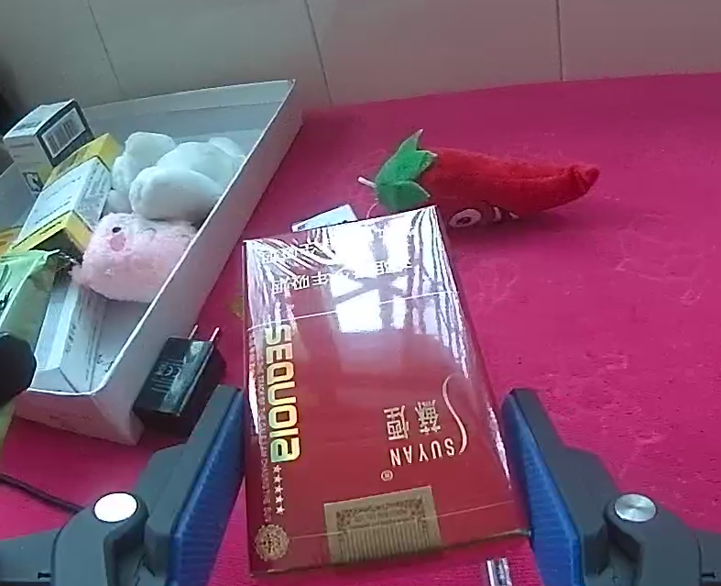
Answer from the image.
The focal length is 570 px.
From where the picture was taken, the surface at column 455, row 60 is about 42.6 cm away.
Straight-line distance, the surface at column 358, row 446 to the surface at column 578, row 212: 24.6 cm.
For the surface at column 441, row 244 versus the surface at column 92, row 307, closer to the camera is the surface at column 441, row 244.
